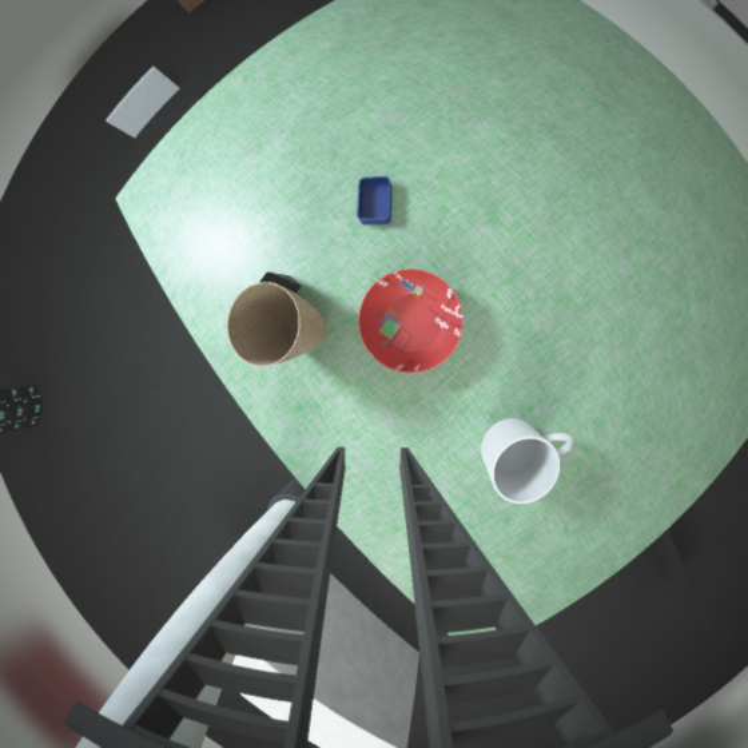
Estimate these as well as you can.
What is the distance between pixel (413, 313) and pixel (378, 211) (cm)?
16.7
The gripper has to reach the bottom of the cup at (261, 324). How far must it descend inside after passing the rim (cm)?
14.5
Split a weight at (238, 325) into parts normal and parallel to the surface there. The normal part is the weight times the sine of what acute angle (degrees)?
3
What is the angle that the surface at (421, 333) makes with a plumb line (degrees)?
90
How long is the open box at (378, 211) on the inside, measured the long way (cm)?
6.8
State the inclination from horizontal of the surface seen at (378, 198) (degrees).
0
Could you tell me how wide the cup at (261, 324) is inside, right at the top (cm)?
9.4
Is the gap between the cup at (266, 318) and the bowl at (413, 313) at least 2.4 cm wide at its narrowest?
yes
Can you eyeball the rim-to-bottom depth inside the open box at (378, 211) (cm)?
1.9
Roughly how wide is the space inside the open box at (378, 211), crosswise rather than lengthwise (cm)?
4.3
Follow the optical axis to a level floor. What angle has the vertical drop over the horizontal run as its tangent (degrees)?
79
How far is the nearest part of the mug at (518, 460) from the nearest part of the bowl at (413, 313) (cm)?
12.3
